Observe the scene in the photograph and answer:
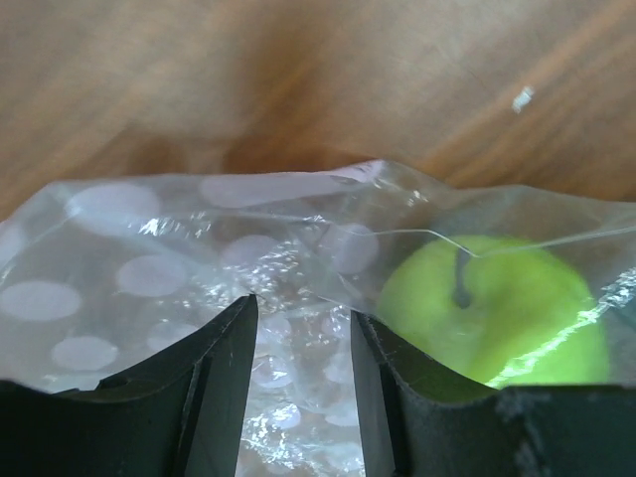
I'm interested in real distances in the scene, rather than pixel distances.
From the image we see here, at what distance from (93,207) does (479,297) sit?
0.523ft

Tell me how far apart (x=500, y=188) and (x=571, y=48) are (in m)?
0.05

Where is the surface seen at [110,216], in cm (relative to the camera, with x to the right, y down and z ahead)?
(-8.3, -1.0, 14.9)

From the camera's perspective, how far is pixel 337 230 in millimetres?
159

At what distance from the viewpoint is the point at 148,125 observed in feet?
0.43

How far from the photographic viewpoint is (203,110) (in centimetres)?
13.1

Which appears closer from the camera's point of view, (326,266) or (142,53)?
(142,53)

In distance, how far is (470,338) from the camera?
0.547 feet

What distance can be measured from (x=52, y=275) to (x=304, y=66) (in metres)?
0.14

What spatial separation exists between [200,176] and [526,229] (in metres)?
0.13

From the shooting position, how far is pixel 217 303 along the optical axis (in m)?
0.18

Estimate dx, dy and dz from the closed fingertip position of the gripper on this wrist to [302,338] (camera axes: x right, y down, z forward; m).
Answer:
(-0.003, 0.023, 0.044)

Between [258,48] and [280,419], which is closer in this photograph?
[258,48]

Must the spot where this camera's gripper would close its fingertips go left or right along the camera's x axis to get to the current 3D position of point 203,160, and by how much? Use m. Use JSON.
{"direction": "left", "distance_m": 0.036}

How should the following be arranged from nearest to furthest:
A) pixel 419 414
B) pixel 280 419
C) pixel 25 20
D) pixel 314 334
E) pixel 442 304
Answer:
pixel 419 414 → pixel 25 20 → pixel 442 304 → pixel 314 334 → pixel 280 419

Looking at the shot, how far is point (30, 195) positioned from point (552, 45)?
192mm

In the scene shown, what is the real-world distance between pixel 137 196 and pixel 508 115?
0.14 metres

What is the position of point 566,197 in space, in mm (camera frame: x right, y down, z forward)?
(101, -19, 160)

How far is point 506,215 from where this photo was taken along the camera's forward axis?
0.16 meters

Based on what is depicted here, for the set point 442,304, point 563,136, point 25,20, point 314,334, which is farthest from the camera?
point 314,334

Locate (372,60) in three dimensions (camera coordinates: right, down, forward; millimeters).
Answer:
(16, -59, 126)

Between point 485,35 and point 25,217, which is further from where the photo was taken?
point 25,217

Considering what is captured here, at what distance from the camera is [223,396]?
0.307ft

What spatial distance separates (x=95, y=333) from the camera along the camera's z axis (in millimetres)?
183

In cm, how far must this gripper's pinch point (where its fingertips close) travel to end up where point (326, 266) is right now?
2.6

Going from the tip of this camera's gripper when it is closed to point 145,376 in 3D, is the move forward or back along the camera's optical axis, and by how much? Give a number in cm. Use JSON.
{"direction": "back", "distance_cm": 7.3}

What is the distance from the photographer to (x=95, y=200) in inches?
5.66
